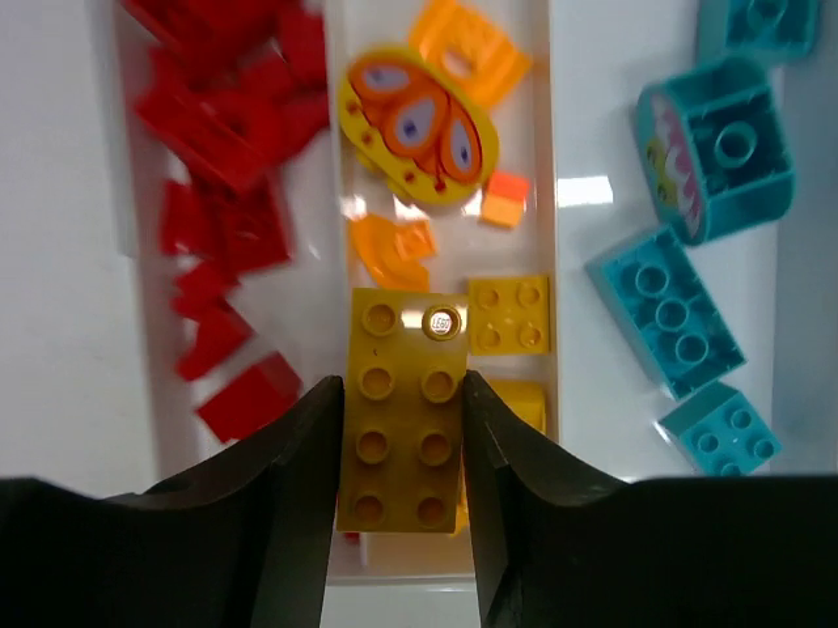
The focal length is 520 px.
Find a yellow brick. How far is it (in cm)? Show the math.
Pixel: (400, 393)
Endpoints: (398, 531), (414, 292)
Size in pixels = √((414 − 398)² + (531 − 292)²) = 240 px
Real size ≈ 6.2 cm
Depth = focal length × real size / size in pixels = 520 × 6.2 / 240 = 13.4 cm
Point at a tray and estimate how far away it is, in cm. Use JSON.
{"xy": [571, 198], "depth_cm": 21.8}
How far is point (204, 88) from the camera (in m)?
0.194
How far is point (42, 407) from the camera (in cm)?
25.0
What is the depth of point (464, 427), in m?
0.130
